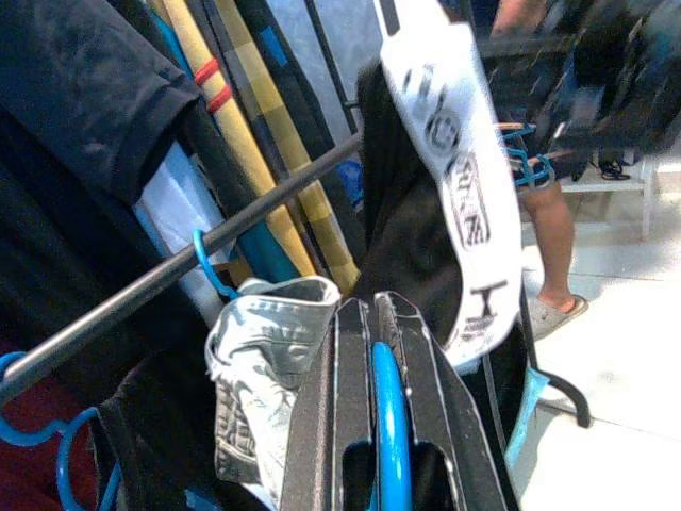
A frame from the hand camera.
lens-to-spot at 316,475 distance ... 6 centimeters
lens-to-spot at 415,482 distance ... 7 centimeters
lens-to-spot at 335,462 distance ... 6 centimeters
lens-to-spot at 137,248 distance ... 40 centimeters
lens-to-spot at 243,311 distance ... 36 centimeters
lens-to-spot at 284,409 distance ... 32 centimeters
